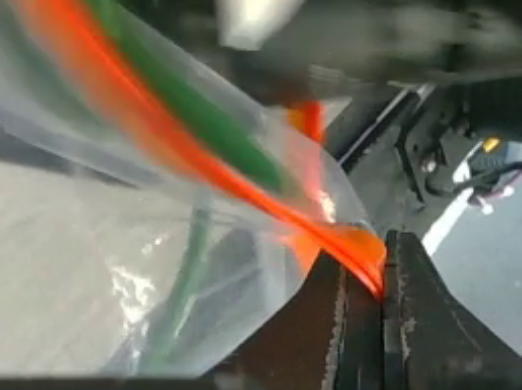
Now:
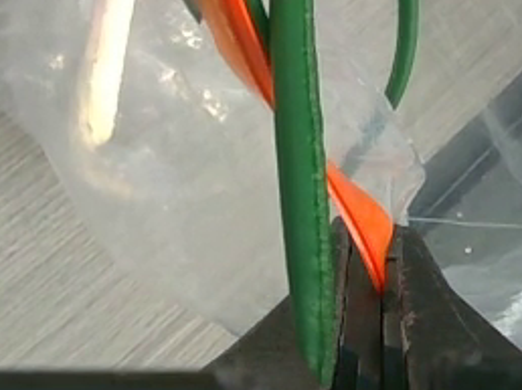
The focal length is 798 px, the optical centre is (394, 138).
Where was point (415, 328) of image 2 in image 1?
on the gripper
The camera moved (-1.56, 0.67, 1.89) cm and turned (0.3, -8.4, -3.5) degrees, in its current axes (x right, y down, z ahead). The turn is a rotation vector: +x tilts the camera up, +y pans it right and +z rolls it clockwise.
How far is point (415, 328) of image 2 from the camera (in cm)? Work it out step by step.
Same point in image 1: it moves with the camera, so can't triangulate
Depth ~ 9.0 cm
